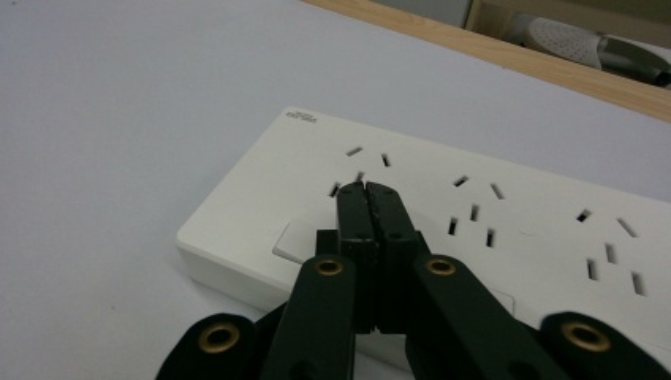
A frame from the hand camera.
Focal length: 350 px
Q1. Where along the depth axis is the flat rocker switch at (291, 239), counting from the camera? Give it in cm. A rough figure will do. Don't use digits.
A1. eleven centimetres

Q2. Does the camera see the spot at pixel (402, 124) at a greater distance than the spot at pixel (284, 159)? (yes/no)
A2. yes

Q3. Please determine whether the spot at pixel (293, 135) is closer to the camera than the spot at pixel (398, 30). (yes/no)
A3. yes

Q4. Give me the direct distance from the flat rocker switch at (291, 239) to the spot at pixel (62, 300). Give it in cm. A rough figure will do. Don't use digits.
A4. nine centimetres

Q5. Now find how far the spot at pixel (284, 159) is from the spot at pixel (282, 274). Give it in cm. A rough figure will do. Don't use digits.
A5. five centimetres

